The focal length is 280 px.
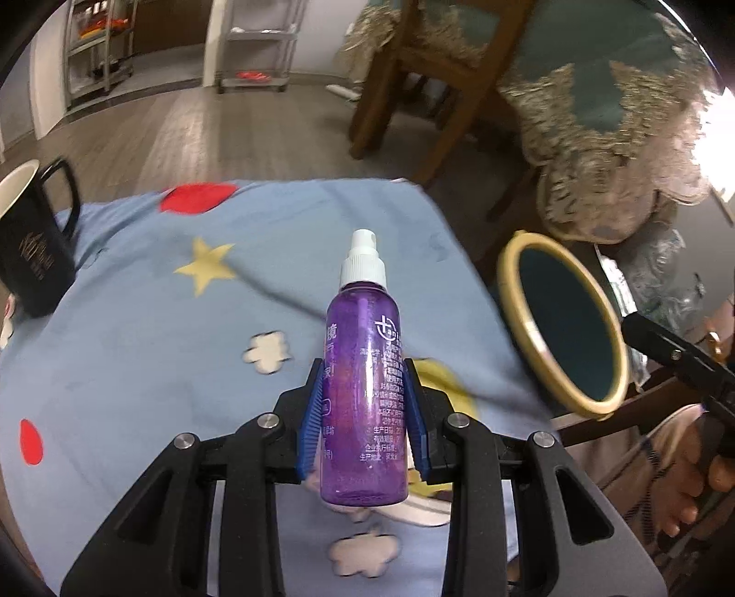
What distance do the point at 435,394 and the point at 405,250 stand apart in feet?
0.669

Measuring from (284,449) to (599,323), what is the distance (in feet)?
1.549

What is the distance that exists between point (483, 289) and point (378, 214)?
139 mm

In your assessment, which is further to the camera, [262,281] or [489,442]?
[262,281]

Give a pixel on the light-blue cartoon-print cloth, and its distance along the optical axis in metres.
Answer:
[138, 331], 0.158 metres

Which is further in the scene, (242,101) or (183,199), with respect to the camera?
(242,101)

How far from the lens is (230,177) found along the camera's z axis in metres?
0.623

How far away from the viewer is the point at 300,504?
138mm

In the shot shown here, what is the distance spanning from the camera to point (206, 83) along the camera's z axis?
37.51 inches

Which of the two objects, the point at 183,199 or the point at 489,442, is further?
the point at 183,199

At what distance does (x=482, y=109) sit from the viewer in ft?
1.380

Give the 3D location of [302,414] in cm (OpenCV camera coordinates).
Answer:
(-2.0, 3.6, 8.2)

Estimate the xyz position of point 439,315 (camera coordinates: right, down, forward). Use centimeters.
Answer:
(6.7, 1.3, 24.6)

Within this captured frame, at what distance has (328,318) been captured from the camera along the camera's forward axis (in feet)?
0.384

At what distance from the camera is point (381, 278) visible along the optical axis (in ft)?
0.420

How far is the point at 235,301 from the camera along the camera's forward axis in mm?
199

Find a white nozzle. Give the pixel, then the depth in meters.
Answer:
(364, 261), 0.130 meters

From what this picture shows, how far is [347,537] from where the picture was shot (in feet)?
0.431

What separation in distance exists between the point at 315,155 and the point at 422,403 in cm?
85.0
